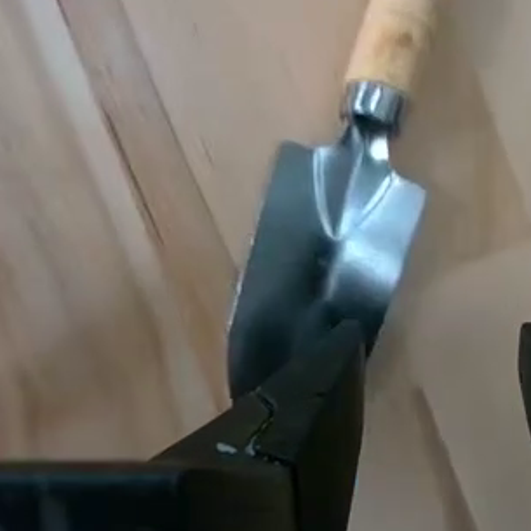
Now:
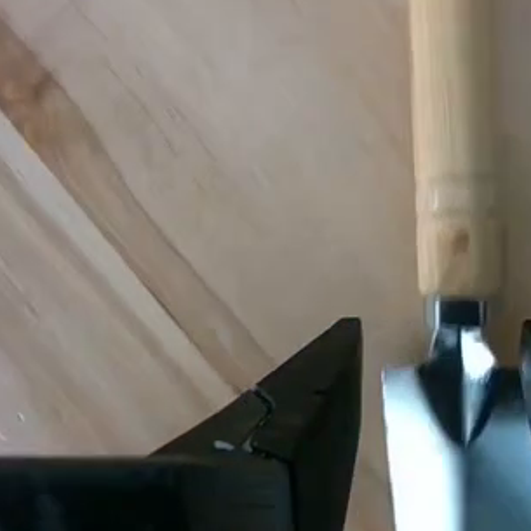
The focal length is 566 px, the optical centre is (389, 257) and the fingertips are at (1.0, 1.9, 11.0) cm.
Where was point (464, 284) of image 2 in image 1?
[395, 76]
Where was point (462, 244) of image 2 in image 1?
[406, 42]
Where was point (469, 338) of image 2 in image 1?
[373, 146]
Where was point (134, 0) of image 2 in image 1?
out of view
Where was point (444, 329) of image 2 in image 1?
[354, 127]
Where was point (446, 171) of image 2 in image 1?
out of view
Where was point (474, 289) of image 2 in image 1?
[402, 85]
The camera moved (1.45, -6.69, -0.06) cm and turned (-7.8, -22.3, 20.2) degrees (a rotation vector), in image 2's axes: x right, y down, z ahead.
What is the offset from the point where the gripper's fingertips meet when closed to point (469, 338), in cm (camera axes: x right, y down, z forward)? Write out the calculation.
Match in image 1: (373, 146)
Lens distortion: small
Without the rotation = (373, 146) rotated by (7.8, 22.3, -20.2) degrees = (545, 28)
Disparity in y = 28 - 338 = -310 px
Pixels from centre = 28 - 257 = -229 px
Depth = (focal length * move down - pixels from centre * move ahead) / disparity = (566 * (-6.69) - (-229) * (-0.06)) / (-310) = (-3786.54 - 13.74) / (-310) = -3800.28 / (-310) = 12.3 cm
Right of the camera = (x - centre x) * depth / focal length = (469 - 389) * 12.3 / 566 = 1.7 cm
Down from the camera = (y - centre y) * depth / focal length = (338 - 257) * 12.3 / 566 = 1.8 cm
Offset = (right, down, depth) - fingertips = (1.7, 1.8, 12.3) - (1.0, 1.9, 11.0) = (0.7, -0.1, 1.3) cm
Between the fingers? maybe
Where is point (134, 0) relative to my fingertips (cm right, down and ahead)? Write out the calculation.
Match in image 1: out of view, so can't triangulate
Depth by eye ~ 13.8 cm
Right of the camera = (x - centre x) * depth / focal length = (134 - 389) * 13.8 / 566 = -6.2 cm
Down from the camera = (y - centre y) * depth / focal length = (0 - 257) * 13.8 / 566 = -6.3 cm
Offset = (right, down, depth) - fingertips = (-6.2, -6.3, 13.8) - (1.0, 1.9, 11.0) = (-7.2, -8.2, 2.8) cm
Between the fingers? no
